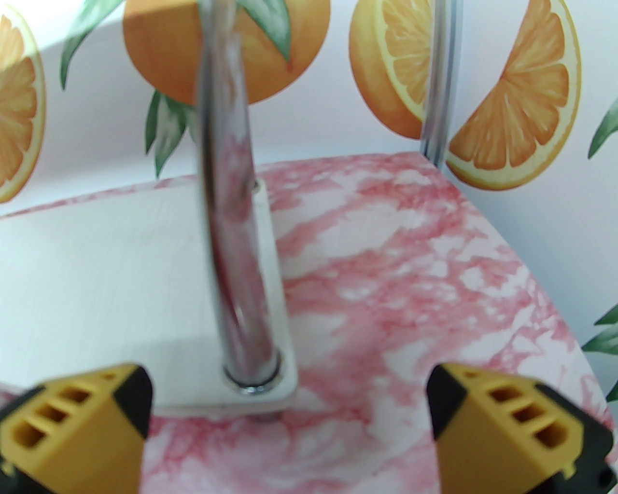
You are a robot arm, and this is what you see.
In the wrist camera view, aligning the jaws with the chrome leg at [236, 270] takes a move of 0.017 m to the left and 0.034 m up.
Counting only the direction the gripper points, the chrome leg at [236, 270] is ahead of the jaw tips by 0.018 m.
